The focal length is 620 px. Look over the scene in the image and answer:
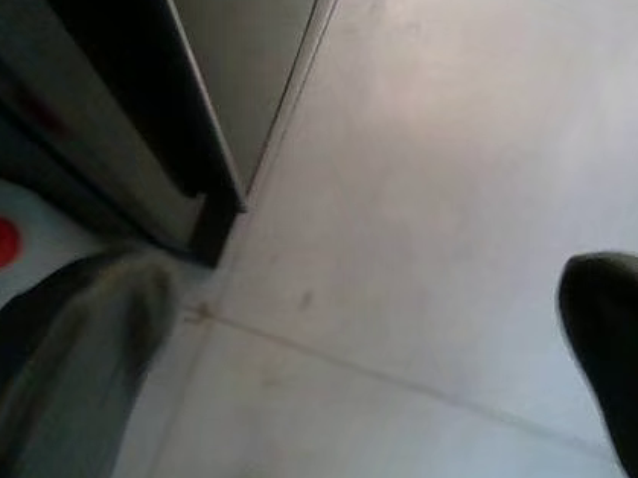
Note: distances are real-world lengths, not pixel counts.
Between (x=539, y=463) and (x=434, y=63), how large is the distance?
0.463 metres

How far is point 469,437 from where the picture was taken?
0.648 meters

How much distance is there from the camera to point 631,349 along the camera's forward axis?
0.083 meters

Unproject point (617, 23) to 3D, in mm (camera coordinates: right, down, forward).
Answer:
(378, -273, 754)

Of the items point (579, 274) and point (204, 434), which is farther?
point (204, 434)

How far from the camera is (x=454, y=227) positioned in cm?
68.8

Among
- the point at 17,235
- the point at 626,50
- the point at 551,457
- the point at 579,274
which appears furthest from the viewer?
the point at 626,50

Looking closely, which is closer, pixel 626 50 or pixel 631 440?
pixel 631 440

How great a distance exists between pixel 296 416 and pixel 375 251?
194 millimetres

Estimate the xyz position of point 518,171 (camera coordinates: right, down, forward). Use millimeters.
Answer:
(232, -78, 704)

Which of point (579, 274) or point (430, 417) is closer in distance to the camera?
point (579, 274)

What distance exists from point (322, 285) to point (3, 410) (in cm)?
61.7

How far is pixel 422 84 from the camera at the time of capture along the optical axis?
2.378ft

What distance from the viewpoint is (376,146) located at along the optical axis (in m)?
0.707

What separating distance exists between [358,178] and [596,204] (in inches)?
10.81

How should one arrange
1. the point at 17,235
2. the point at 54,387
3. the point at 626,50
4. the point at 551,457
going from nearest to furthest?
1. the point at 54,387
2. the point at 17,235
3. the point at 551,457
4. the point at 626,50

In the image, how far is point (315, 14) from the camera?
73.7 cm

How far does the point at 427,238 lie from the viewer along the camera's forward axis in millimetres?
686

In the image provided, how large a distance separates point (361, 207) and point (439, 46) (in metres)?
0.227

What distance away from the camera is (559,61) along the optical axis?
2.420ft

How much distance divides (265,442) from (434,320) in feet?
0.720

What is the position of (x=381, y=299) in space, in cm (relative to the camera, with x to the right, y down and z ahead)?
(6.9, 6.5, 67.3)

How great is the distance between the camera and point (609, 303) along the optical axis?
0.288 ft
